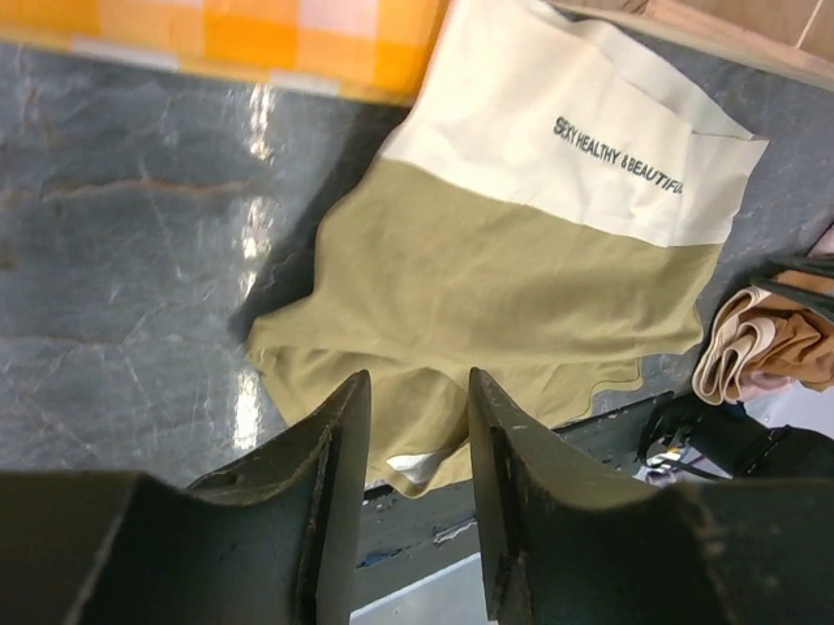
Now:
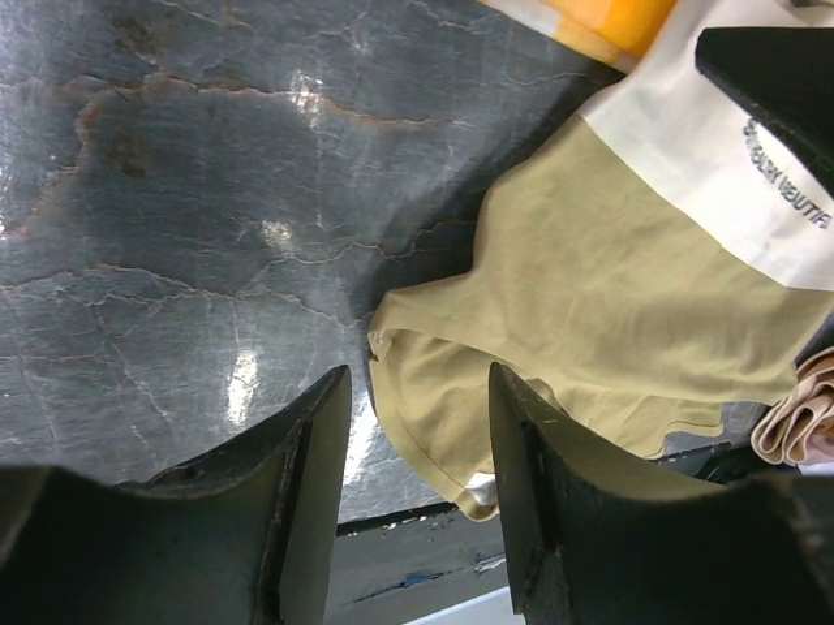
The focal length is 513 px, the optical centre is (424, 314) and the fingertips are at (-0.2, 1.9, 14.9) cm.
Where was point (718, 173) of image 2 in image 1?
[544, 169]
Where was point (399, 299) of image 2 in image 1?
[265, 324]
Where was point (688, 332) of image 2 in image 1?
[571, 304]
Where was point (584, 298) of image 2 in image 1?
[448, 293]
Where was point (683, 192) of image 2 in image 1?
[514, 190]
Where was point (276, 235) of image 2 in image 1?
[144, 291]
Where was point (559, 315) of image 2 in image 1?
[424, 312]
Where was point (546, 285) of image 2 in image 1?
[402, 289]
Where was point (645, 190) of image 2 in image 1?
[474, 196]
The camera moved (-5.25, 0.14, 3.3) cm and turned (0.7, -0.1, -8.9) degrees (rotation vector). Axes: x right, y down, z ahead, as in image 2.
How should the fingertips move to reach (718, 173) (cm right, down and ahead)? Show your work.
Same point in image 1: (544, 169)
Lens distortion: small
With the camera's turn undone = (544, 169) rotated by (-0.7, 0.1, 8.9) degrees = (565, 196)
Shift in x = 565 - 718 = -153 px
Pixels from centre = 565 - 424 = 141 px
Depth = (focal length * move right - pixels from centre * move ahead) / shift = (513 * (-5.25) - 141 * 3.3) / (-153) = (-2693.25 - 465.3) / (-153) = -3158.55 / (-153) = 20.6 cm
Right of the camera ≈ 11.9 cm
Down from the camera ≈ -5.8 cm
Offset = (right, down, depth) - fingertips = (11.9, -5.8, 20.6) - (-0.2, 1.9, 14.9) = (12.1, -7.7, 5.7) cm
Between the fingers? no
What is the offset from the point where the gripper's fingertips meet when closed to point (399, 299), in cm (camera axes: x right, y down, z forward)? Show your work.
Same point in image 1: (265, 324)
Lens distortion: small
With the camera's turn undone = (265, 324) rotated by (-0.7, 0.1, 8.9) degrees = (266, 306)
Shift in x = 266 - 399 = -133 px
Pixels from centre = 266 - 424 = -158 px
Depth = (focal length * move right - pixels from centre * move ahead) / shift = (513 * (-5.25) - (-158) * 3.3) / (-133) = (-2693.25 - (-521.4)) / (-133) = -2171.85 / (-133) = 16.3 cm
Right of the camera = (x - centre x) * depth / focal length = (399 - 424) * 16.3 / 513 = -0.8 cm
Down from the camera = (y - centre y) * depth / focal length = (299 - 314) * 16.3 / 513 = -0.5 cm
Offset = (right, down, depth) - fingertips = (-0.8, -0.5, 16.3) - (-0.2, 1.9, 14.9) = (-0.6, -2.4, 1.4) cm
Between the fingers? no
